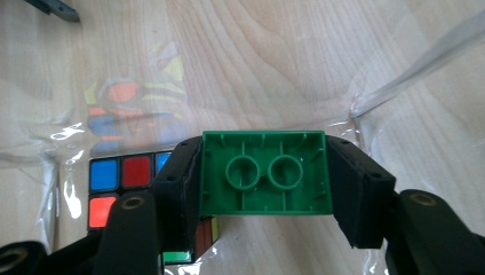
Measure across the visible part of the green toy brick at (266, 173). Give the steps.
Real size ≈ 3.1 cm
Edges: (266, 131), (266, 214)
Size in pixels = 214 - 131 = 83 px
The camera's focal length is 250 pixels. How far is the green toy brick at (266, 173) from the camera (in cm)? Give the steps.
Distance = focal length × real size / size in pixels = 250 × 3.1 / 83 = 9.3 cm
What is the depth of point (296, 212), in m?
0.090
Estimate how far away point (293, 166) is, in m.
0.093
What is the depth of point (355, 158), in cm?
8.1
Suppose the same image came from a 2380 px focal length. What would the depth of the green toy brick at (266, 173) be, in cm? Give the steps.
Distance = focal length × real size / size in pixels = 2380 × 3.1 / 83 = 88.9 cm
